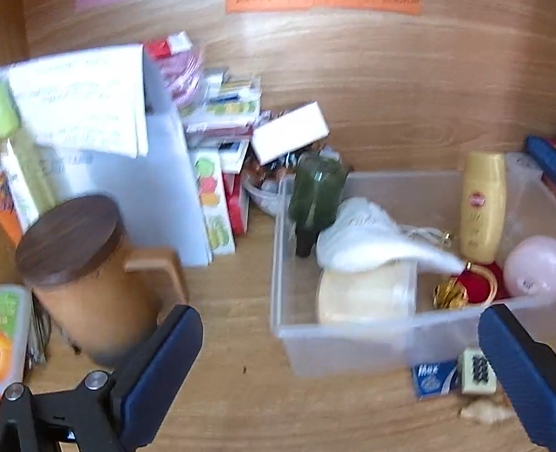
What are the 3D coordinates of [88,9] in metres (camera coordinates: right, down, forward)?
(-0.228, -0.233, 0.284)

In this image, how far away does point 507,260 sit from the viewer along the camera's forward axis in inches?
9.42

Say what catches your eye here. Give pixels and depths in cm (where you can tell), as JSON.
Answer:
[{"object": "white folder", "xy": [157, 181], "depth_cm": 28.5}, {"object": "green glass jar", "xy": [316, 194]}]

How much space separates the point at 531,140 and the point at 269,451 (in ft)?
1.591

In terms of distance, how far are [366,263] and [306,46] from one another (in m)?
0.246

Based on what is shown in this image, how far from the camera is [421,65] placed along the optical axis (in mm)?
338

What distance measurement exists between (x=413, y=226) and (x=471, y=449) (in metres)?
0.226

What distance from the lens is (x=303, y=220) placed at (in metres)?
0.278

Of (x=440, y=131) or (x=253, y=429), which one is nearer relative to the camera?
(x=253, y=429)

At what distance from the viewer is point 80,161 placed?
0.272m

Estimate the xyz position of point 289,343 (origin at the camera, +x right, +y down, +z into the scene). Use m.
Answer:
(0.005, 0.070, 0.196)

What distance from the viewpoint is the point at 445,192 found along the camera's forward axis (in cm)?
30.0

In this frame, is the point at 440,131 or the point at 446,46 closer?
the point at 446,46

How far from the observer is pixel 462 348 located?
8.28 inches

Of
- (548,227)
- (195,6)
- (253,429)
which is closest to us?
(253,429)

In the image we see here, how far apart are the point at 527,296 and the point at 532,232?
0.360 feet

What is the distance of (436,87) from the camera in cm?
35.3

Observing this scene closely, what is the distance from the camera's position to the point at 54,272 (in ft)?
0.575
